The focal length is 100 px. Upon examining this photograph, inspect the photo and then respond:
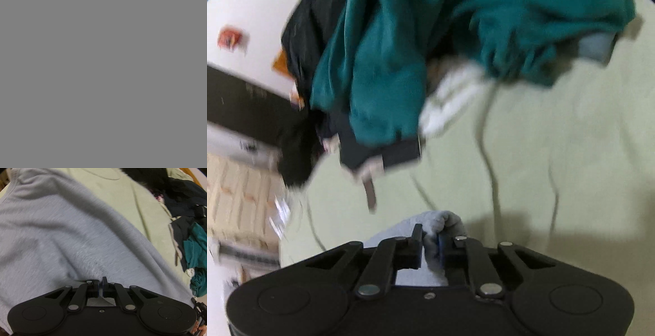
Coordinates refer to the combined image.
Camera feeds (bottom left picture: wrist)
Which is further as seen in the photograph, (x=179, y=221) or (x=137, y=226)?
(x=179, y=221)

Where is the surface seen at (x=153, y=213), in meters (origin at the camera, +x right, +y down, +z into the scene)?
(0.214, -0.187, 0.334)

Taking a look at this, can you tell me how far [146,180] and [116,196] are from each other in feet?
0.869

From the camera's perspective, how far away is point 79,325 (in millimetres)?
45

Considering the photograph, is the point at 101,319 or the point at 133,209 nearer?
the point at 101,319

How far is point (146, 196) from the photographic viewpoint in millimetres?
347

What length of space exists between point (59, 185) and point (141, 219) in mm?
276

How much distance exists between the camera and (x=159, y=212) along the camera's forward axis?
36.0 cm

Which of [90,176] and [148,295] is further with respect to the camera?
[90,176]

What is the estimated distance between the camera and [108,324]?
46 mm

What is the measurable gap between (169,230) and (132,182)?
290 millimetres

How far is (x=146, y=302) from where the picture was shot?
0.206 feet

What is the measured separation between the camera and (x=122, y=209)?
0.270 metres

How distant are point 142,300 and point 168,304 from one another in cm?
2.3

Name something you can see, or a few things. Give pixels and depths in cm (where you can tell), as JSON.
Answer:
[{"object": "pale green sheet", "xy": [116, 196], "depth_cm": 27.5}, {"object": "light grey garment", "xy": [54, 230]}]

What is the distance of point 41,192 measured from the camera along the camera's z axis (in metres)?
0.169

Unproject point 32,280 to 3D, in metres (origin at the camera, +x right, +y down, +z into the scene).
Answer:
(-0.138, 0.045, 0.150)

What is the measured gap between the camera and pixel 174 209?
37.1cm
